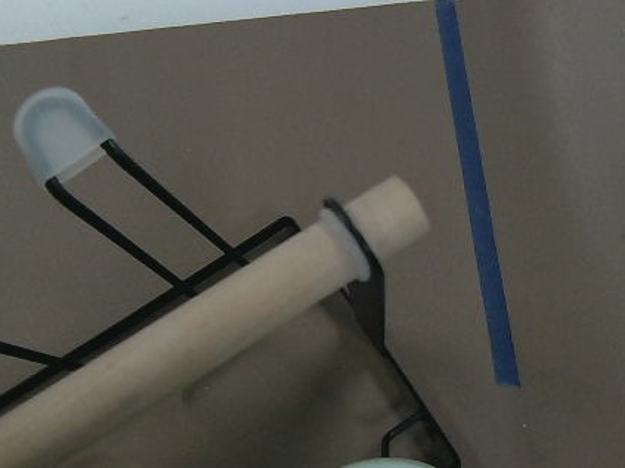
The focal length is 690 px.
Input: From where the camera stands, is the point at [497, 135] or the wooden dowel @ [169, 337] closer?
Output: the wooden dowel @ [169, 337]
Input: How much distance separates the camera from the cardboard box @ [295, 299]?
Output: I can't find the cardboard box in this picture.
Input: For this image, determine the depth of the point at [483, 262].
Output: 31.5 centimeters
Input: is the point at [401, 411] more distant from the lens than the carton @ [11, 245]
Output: I can't spot any carton.
